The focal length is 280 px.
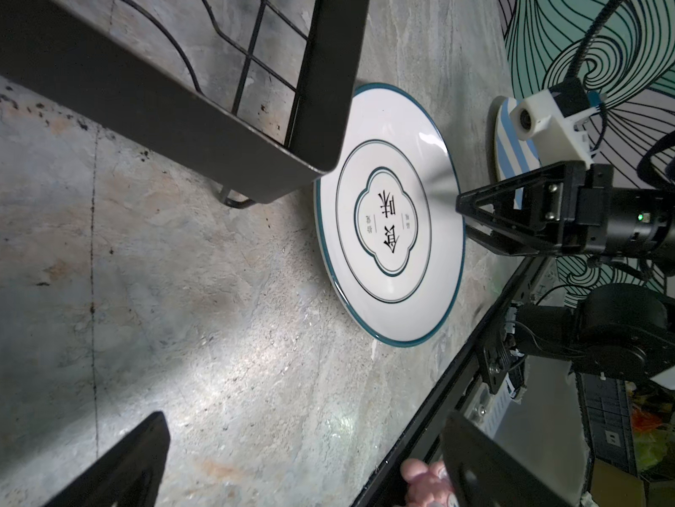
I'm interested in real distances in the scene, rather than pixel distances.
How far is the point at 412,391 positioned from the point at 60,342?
0.863ft

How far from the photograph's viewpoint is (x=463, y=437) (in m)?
0.085

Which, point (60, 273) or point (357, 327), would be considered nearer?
point (60, 273)

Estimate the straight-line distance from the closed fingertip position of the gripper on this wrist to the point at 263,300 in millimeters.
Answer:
91

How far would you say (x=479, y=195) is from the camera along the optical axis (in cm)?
26.6

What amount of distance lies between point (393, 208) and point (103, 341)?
0.765ft

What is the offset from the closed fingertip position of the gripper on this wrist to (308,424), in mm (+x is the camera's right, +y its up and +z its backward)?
(-9, -55, -97)

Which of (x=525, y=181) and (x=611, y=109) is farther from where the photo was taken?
(x=611, y=109)

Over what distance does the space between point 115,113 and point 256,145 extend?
52mm

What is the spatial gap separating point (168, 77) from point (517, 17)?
698 mm

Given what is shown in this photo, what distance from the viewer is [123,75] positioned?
3.03 inches

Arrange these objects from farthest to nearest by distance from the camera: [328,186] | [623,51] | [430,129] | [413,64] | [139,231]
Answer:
[623,51] > [413,64] > [430,129] > [328,186] > [139,231]

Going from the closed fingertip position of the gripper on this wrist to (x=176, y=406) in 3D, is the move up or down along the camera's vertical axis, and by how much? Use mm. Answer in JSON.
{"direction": "down", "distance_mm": 19}

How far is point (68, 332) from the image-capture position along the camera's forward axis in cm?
10.7

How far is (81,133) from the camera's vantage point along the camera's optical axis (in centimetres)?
11.5

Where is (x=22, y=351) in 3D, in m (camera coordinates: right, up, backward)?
(-0.124, -0.036, -0.097)

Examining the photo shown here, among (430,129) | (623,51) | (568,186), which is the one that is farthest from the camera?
(623,51)

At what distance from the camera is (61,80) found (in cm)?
8.3

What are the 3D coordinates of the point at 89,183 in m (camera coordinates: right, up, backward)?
(-0.111, 0.030, -0.116)

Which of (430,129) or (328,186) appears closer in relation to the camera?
(328,186)

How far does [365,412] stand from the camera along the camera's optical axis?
0.228 metres

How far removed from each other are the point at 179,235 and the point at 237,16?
0.133 metres

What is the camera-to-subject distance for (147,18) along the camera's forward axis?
0.448 feet

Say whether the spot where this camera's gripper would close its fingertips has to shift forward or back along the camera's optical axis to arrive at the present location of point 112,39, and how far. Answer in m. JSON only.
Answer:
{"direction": "back", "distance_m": 0.026}

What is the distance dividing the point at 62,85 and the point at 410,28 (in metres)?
0.328

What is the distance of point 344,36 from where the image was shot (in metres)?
0.149

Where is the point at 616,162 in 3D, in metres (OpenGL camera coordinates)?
(0.473, 0.146, -0.552)
